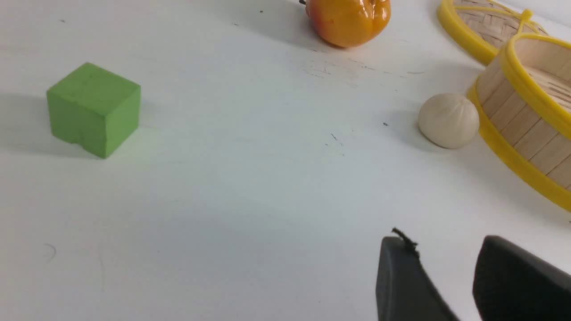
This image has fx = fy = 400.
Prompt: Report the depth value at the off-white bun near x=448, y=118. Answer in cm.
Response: Depth: 35 cm.

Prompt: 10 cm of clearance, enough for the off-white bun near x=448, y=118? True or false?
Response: true

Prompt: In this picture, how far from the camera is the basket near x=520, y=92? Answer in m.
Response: Close to 0.36 m.

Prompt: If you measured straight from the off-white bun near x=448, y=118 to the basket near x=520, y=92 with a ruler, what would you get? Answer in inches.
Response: Somewhere around 3 in.

